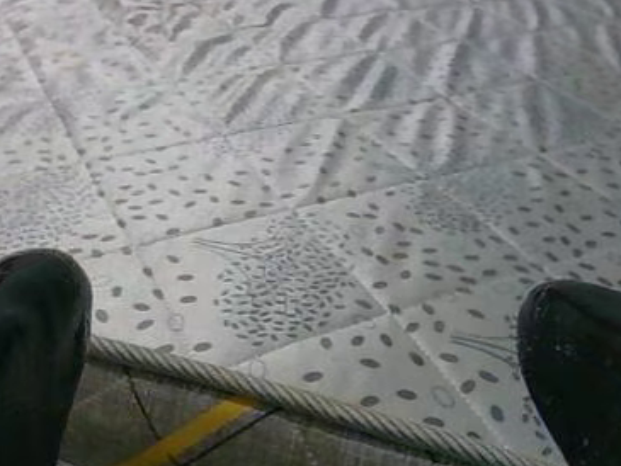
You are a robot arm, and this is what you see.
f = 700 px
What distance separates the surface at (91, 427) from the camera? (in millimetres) 311 mm
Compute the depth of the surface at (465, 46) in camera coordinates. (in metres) 0.65 m
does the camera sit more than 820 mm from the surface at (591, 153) no
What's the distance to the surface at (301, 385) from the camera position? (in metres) 0.30 m
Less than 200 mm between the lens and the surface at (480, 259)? no
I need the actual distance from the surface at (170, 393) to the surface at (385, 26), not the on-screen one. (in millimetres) 482 mm
